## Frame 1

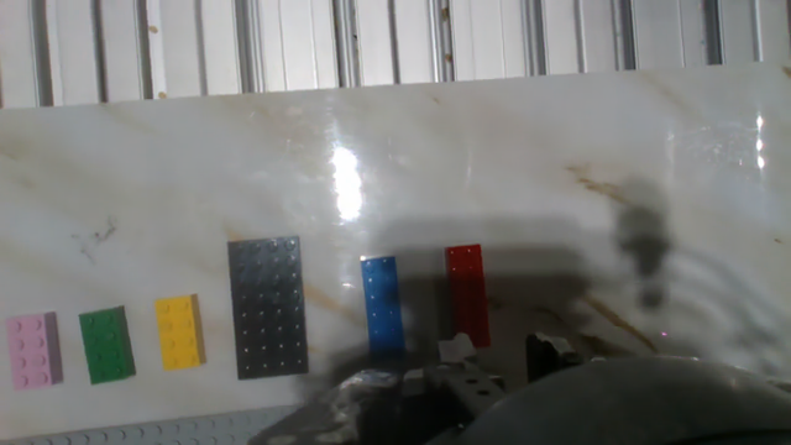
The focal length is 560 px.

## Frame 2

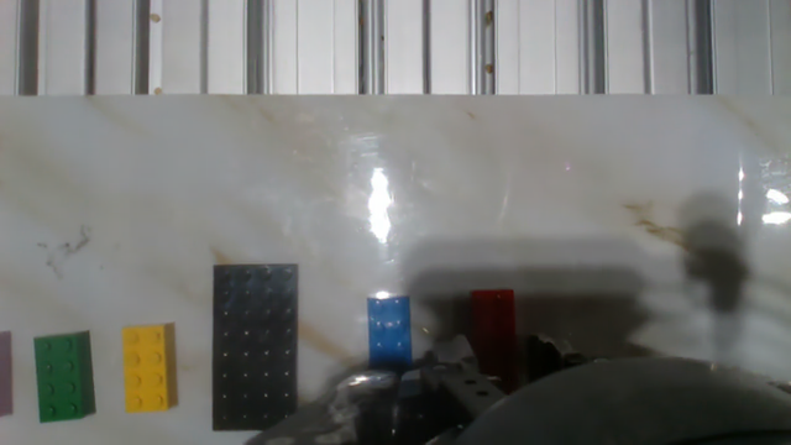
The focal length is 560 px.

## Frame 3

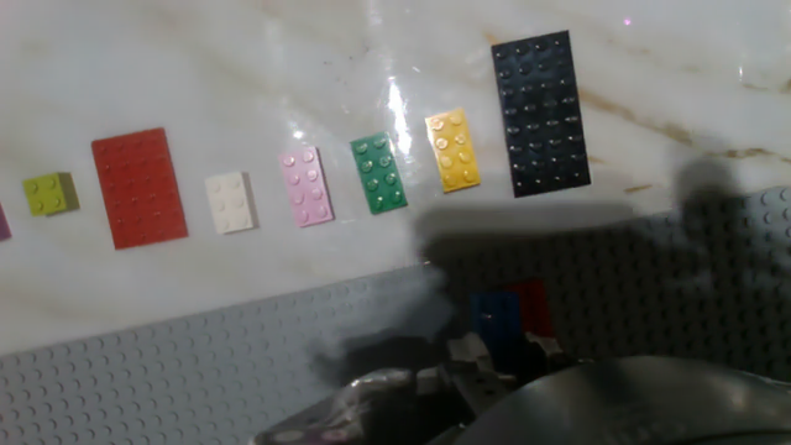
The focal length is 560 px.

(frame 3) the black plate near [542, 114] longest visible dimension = 64 mm.
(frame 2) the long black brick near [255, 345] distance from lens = 218 mm.
